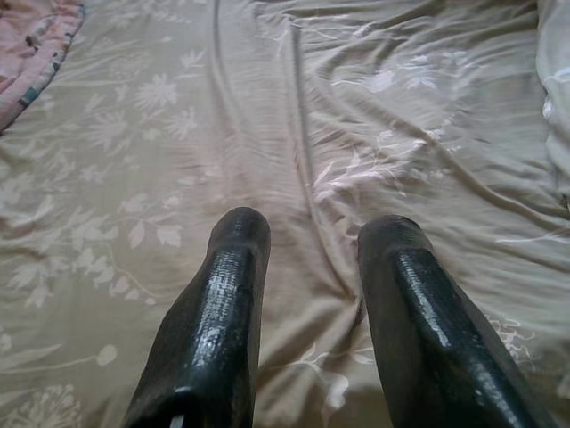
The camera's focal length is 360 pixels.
Between the surface at (153,353) and the surface at (330,267), what's the distance? Use a full sentence. The distance separating the surface at (153,353) and the surface at (330,267) is roughly 0.307 metres.
Please estimate how far the surface at (125,210) lies from the surface at (312,357). Use a full sentence. The real-world distance between the surface at (125,210) and the surface at (312,357) is approximately 0.289 metres.
For my depth test, please say which of the surface at (330,267) and the surface at (178,127) is the farther object. Use a full sentence. As for the surface at (330,267) and the surface at (178,127), the farther away is the surface at (178,127).
I want to know how far the surface at (178,127) is from the surface at (229,223). Use a full sentence. The surface at (178,127) and the surface at (229,223) sit about 0.463 metres from each other.
Is it the surface at (153,353) or the surface at (163,129) that's farther from the camera? Use a full sentence. Out of the surface at (153,353) and the surface at (163,129), the one further from the camera is the surface at (163,129).
I want to know how far the surface at (229,223) is from the camera. Use a full sentence. Along the camera's viewing axis, the surface at (229,223) is 0.089 metres out.
